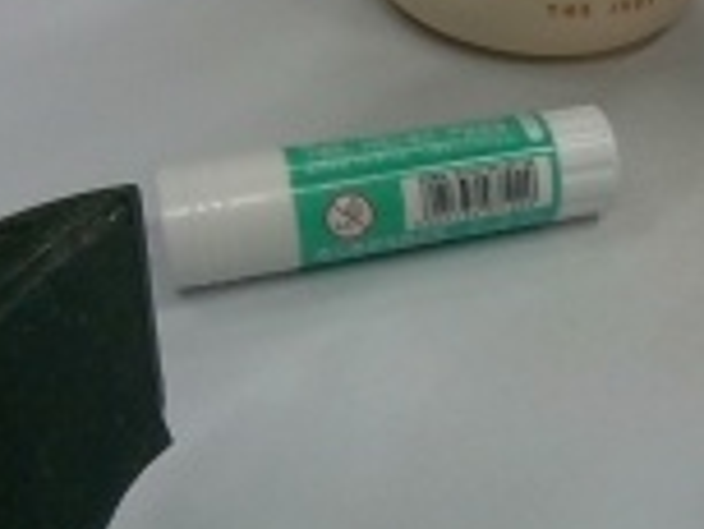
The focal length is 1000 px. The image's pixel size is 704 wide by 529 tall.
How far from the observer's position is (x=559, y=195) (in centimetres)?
21.3

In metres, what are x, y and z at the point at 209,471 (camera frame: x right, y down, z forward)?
(-0.024, 0.036, 0.188)

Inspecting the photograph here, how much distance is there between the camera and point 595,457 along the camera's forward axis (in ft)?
0.61

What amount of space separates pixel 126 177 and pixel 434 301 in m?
0.08

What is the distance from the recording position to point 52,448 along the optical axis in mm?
80

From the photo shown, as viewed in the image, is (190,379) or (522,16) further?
(522,16)

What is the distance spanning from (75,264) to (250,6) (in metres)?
0.22

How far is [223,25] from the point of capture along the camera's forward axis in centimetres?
28.6

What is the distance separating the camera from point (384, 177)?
0.21 m

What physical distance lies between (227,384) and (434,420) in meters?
0.04

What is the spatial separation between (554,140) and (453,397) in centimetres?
6.0

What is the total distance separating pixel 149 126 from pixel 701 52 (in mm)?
153

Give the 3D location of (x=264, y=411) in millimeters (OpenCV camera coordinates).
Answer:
(-15, 27, 196)

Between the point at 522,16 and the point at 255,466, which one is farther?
the point at 522,16

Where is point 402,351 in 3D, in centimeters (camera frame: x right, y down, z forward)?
(1.1, 1.7, 20.4)

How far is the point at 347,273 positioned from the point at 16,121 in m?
0.10

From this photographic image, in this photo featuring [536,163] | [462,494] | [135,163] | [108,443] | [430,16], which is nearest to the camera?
[108,443]

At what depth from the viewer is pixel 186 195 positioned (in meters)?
0.20

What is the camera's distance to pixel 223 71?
27.1 centimetres

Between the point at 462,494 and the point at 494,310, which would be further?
the point at 494,310

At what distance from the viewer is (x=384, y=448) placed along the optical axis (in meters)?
0.19

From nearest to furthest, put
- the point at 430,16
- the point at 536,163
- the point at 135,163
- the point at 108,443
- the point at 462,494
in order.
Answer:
1. the point at 108,443
2. the point at 462,494
3. the point at 536,163
4. the point at 135,163
5. the point at 430,16

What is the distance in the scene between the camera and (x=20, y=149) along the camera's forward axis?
0.821 feet
